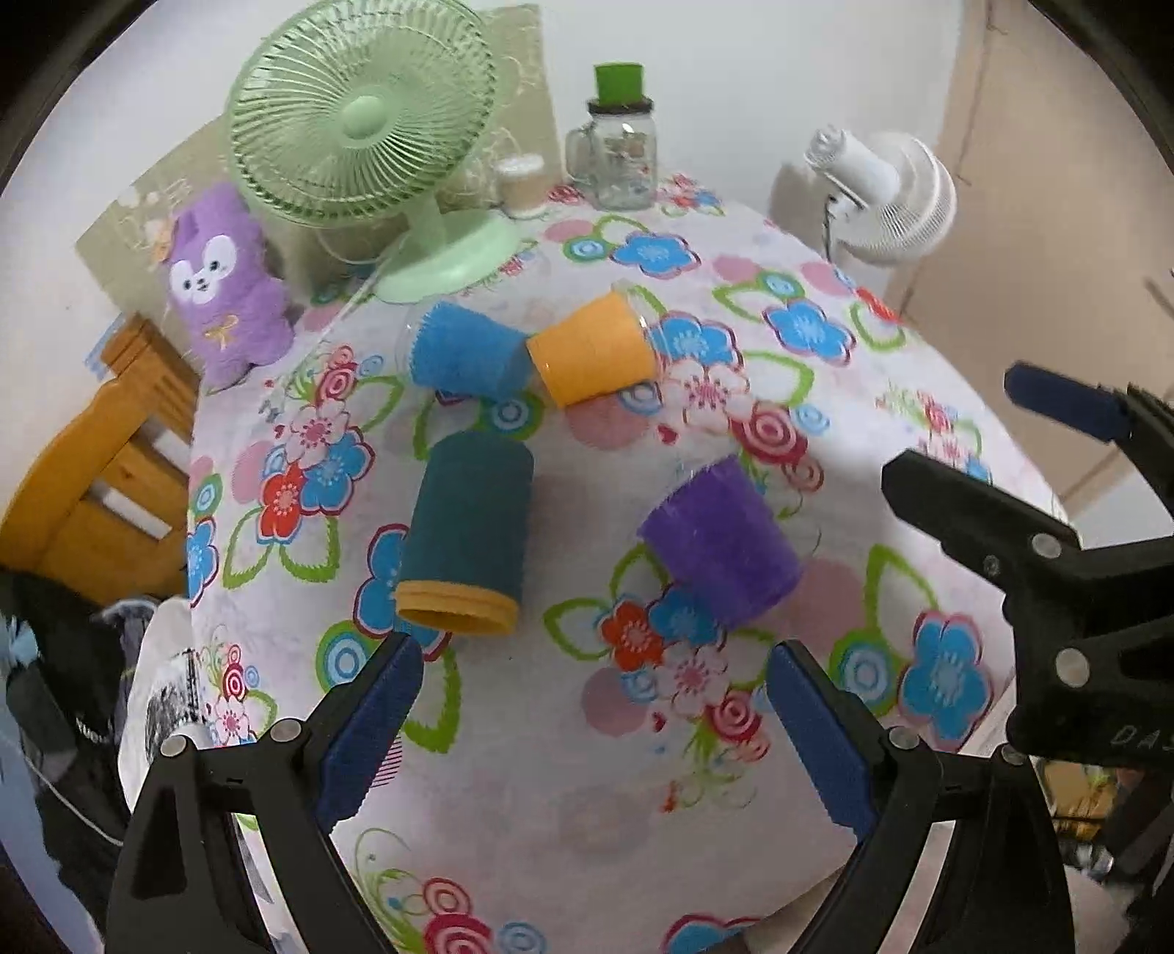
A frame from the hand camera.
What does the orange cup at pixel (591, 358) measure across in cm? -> Approximately 7 centimetres.
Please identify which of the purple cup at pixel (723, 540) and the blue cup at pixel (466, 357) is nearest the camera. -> The closer one is the purple cup.
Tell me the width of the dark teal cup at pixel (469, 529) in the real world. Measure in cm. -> Just about 6 centimetres.
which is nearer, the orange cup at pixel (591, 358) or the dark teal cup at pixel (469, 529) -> The dark teal cup sits closer.
